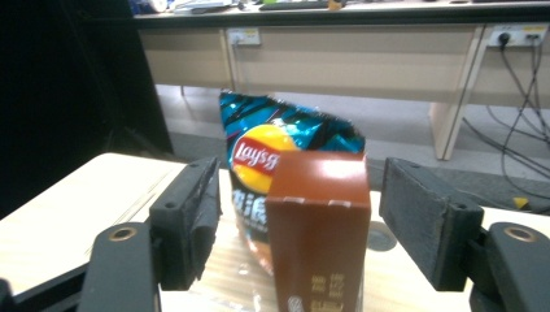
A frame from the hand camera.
nearer of pixel (x=514, y=39) and the brown carton near (x=318, y=228):
the brown carton near (x=318, y=228)
pixel (x=483, y=178) distance from viewpoint:
1.35m
pixel (x=400, y=255) z-depth:
0.33m
camera depth of pixel (x=463, y=167):
1.44m
d_depth(pixel (x=157, y=39), pixel (x=68, y=27)):
0.49m
distance from the brown carton near (x=318, y=228) to pixel (x=157, y=39):
1.77m
